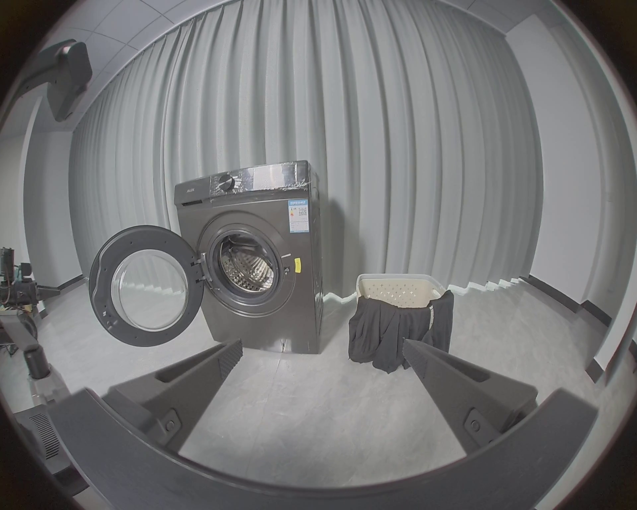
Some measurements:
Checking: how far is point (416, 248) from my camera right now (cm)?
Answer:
roughly 115.3 centimeters
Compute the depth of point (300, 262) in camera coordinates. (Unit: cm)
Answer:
roughly 62.3 centimeters
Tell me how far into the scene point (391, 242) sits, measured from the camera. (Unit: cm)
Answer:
roughly 116.1 centimeters
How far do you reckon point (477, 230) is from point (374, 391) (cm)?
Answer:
roughly 132.6 centimeters
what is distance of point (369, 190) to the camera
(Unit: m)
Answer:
roughly 1.061 meters
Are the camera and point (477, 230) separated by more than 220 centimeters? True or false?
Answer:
false
